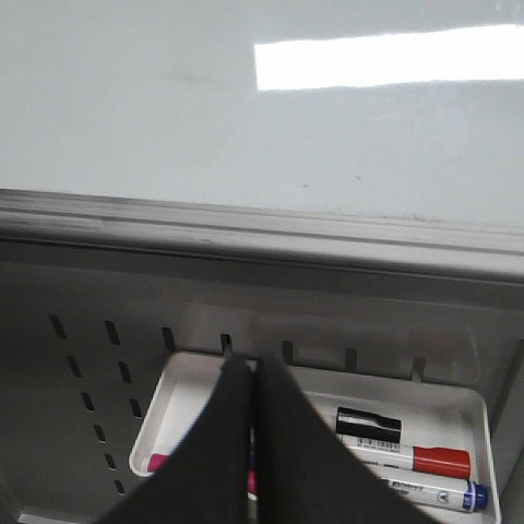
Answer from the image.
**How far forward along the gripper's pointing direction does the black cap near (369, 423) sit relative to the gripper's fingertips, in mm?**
168 millimeters.

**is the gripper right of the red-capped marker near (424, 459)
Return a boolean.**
false

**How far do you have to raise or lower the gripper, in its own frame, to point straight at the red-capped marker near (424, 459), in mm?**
The gripper's vertical error to the red-capped marker near (424, 459), expressed in its own frame, is 148 millimeters down.

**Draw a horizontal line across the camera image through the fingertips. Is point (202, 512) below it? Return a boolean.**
True.

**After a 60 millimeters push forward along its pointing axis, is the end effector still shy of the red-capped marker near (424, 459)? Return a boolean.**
true

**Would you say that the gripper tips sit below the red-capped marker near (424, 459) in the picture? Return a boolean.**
False.

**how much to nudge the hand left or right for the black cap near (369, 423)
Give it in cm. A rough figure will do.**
7 centimeters right to line up with the black cap near (369, 423).

